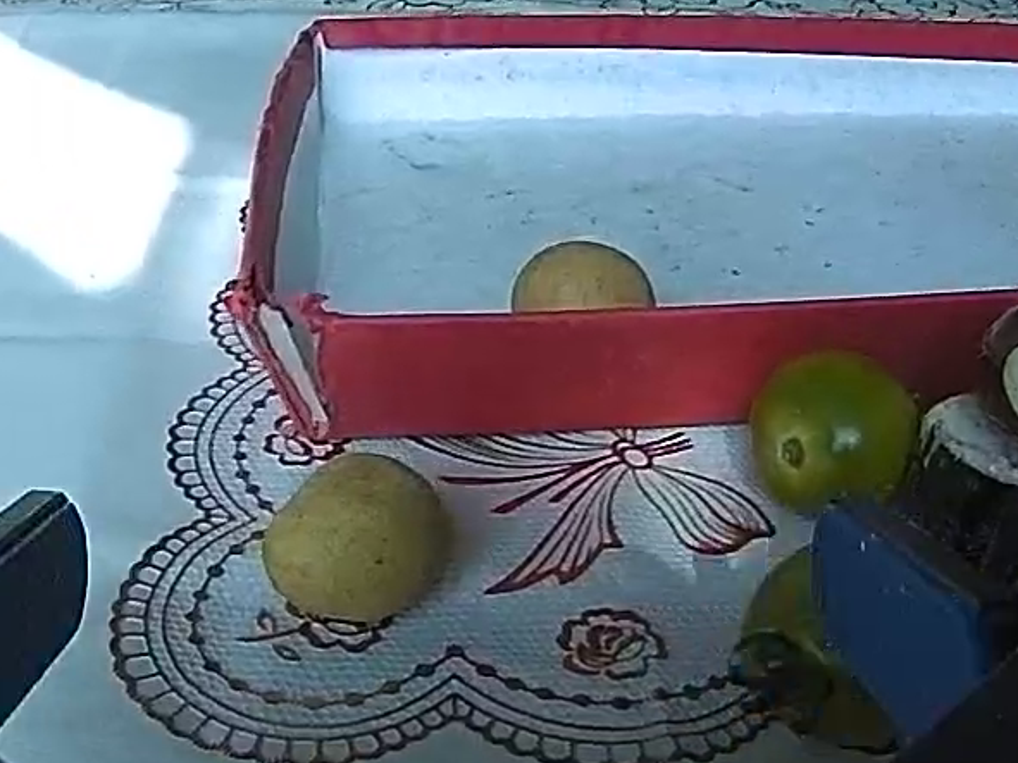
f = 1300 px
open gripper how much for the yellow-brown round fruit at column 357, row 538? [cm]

Around 3.2 cm, I'd say.

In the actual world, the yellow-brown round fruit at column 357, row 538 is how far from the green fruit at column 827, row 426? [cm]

It comes to 9.0 cm.

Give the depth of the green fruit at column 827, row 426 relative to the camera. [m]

0.231 m or so.

